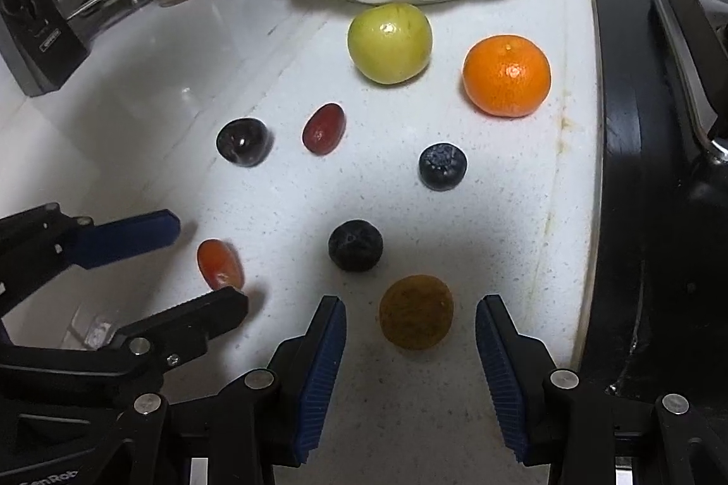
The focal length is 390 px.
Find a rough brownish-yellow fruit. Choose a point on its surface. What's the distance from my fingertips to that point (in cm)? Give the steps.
Where the fingertips would meet: at (413, 307), depth ≈ 12.9 cm
Rough brownish-yellow fruit: at (416, 311), depth ≈ 12.9 cm
Ahead = object depth - fingertip depth = 12.9 - 12.9 = 0.0 cm
Right of the fingertips ≈ 0.1 cm
Down from the fingertips ≈ 0.1 cm
Distance = √(ahead² + right² + down²) = √(0.0² + 0.1² + 0.1²) = 0.1 cm
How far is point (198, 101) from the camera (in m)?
0.256
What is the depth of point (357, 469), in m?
0.114
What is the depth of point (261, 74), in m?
0.257
